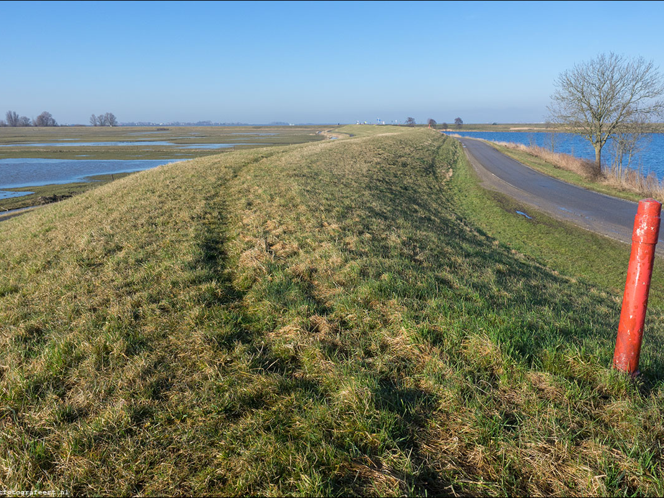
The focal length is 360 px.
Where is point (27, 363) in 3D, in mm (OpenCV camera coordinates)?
(-3541, 1333, 4263)

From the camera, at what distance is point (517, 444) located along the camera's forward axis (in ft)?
8.96

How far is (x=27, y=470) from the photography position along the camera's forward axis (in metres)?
2.91

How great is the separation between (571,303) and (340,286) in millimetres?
4556

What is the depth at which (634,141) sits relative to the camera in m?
33.7

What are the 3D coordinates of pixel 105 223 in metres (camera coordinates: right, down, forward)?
(-5.66, -0.63, 9.16)

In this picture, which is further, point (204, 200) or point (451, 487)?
point (204, 200)

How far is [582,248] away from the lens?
45.7ft

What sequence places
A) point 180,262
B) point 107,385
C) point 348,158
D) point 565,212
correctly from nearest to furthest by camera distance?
point 107,385 → point 180,262 → point 565,212 → point 348,158

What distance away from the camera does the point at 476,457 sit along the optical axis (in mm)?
2705

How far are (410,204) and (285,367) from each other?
1255 centimetres

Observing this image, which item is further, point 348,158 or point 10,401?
point 348,158

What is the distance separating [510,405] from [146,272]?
578 cm

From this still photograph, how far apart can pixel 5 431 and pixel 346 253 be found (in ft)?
16.4

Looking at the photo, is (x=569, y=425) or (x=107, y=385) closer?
(x=569, y=425)

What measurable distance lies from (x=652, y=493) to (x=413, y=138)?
2016 inches

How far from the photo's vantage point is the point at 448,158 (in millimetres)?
39835

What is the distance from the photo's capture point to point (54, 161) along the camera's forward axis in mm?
59481

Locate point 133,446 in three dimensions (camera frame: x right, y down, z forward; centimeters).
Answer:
(-162, 161, 297)

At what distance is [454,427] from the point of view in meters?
2.95

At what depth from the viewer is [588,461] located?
2586mm

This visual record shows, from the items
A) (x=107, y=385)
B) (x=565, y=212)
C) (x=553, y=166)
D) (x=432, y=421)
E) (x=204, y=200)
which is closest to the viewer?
(x=432, y=421)

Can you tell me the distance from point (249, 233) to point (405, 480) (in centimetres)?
653
